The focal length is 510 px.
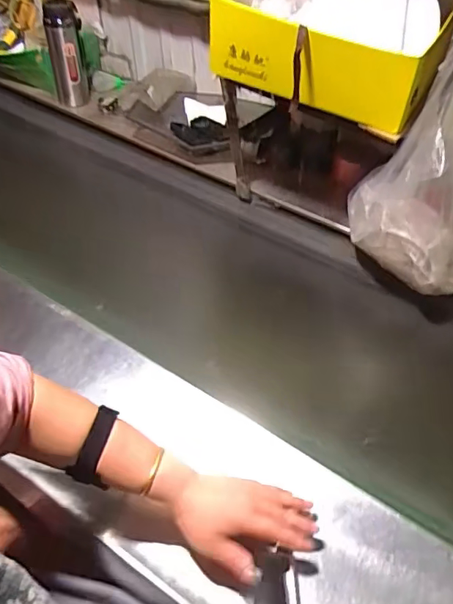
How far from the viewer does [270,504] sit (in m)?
0.575

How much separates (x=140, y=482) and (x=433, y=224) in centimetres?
58.0

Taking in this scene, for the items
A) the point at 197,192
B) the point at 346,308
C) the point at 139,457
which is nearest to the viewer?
the point at 139,457

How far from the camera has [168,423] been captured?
0.714 metres

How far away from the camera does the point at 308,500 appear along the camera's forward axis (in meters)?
0.626

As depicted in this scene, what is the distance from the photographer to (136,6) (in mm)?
1230

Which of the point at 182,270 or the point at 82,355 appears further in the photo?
the point at 182,270

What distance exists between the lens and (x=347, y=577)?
57.3 centimetres

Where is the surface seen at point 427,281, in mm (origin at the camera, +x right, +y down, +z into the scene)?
(314, -32, 789)

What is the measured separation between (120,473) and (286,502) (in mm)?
197

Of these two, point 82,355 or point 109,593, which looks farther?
point 82,355

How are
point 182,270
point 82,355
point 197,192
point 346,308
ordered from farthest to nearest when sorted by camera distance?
1. point 197,192
2. point 182,270
3. point 346,308
4. point 82,355

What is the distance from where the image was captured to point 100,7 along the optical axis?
130.6cm

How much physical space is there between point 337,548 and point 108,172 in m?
0.915

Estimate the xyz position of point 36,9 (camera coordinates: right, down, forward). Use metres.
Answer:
(-0.482, -0.741, 1.334)

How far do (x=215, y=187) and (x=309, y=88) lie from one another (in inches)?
15.25

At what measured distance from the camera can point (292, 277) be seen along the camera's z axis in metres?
0.968

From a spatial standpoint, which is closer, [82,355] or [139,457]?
[139,457]

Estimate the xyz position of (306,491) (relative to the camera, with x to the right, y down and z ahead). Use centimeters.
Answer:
(10.0, 23.6, 63.2)

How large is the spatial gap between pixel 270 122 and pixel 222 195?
7.98 inches

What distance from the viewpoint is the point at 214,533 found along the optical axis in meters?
0.538

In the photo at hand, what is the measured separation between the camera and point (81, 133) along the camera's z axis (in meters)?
1.255

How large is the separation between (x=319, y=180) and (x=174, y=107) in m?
0.395
